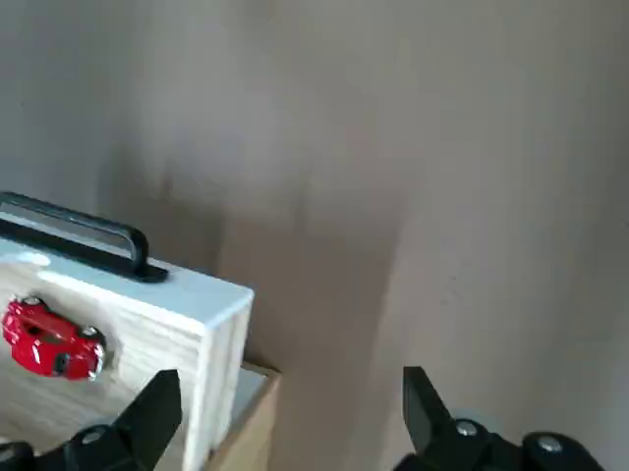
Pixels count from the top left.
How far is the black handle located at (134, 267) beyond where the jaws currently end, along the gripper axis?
14.1 cm
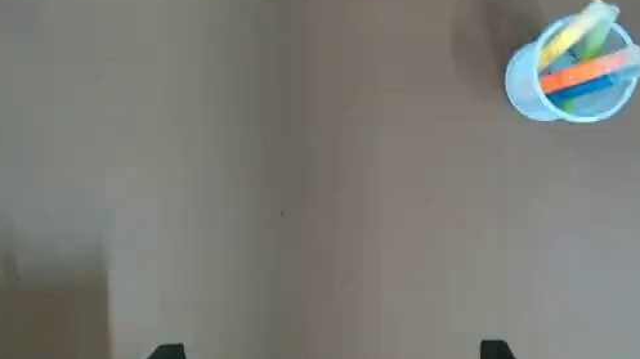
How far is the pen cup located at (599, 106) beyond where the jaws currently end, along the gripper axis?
28.5 cm
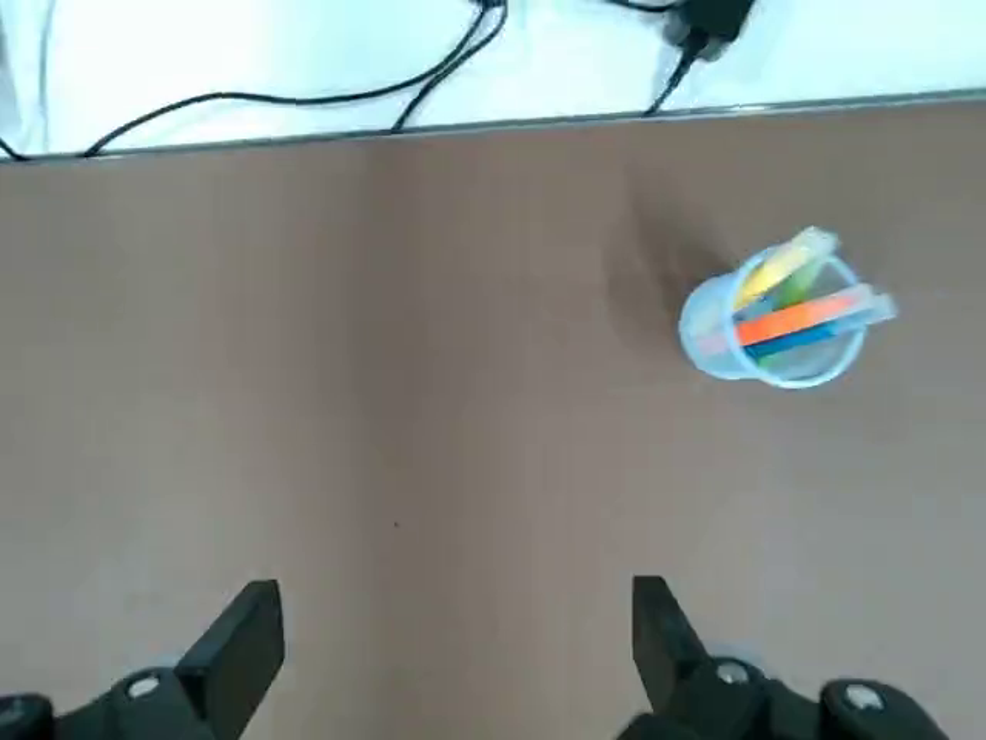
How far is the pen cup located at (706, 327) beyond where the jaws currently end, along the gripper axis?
27.1 cm
